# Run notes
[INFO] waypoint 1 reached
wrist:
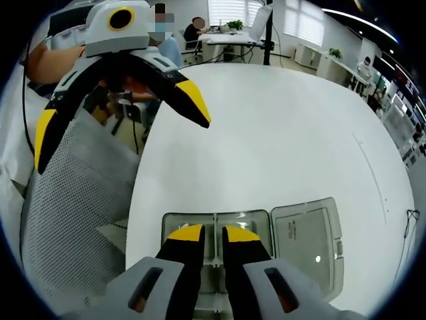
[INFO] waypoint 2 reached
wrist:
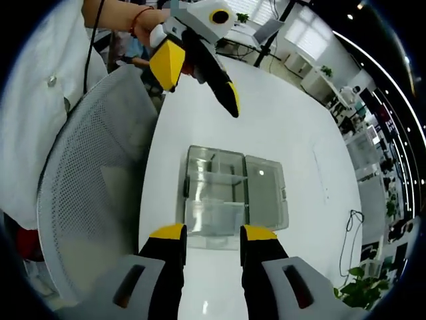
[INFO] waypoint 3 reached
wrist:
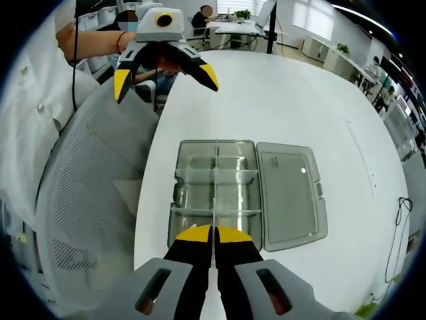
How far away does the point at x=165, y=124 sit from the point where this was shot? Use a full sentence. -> In camera coordinates, the point at x=165, y=124 has a depth of 298 millimetres.
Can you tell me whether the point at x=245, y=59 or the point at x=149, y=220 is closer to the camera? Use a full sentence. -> Looking at the point at x=245, y=59 and the point at x=149, y=220, what sits nearer the lens is the point at x=149, y=220.
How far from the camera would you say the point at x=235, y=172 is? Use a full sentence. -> The z-distance from the camera to the point at x=235, y=172 is 191 millimetres.
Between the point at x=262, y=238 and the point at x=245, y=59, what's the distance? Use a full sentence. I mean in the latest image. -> A string stretched from the point at x=262, y=238 to the point at x=245, y=59 would measure 624 millimetres.
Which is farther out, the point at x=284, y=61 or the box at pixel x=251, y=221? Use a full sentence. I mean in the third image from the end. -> Depth comparison of the point at x=284, y=61 and the box at pixel x=251, y=221: the farther is the point at x=284, y=61.
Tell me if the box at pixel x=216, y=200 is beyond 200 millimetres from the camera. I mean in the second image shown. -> yes
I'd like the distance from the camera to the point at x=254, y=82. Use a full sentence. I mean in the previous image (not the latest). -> Along the camera's viewing axis, the point at x=254, y=82 is 535 millimetres out.
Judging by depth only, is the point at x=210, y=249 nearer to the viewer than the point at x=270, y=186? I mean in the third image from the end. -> yes
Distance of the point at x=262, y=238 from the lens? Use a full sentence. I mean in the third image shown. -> The point at x=262, y=238 appears at a camera distance of 146 millimetres.
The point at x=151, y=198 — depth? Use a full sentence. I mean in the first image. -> The distance from the camera to the point at x=151, y=198 is 199 millimetres.
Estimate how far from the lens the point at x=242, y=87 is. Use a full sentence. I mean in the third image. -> The range from the camera to the point at x=242, y=87 is 355 millimetres.
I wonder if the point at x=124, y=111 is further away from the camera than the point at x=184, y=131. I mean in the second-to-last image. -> no
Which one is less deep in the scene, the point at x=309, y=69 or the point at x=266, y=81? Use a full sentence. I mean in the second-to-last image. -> Measured from the camera, the closer of the point at x=309, y=69 and the point at x=266, y=81 is the point at x=266, y=81.
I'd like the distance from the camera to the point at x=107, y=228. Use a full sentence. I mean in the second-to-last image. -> From the lens, the point at x=107, y=228 is about 183 millimetres away.
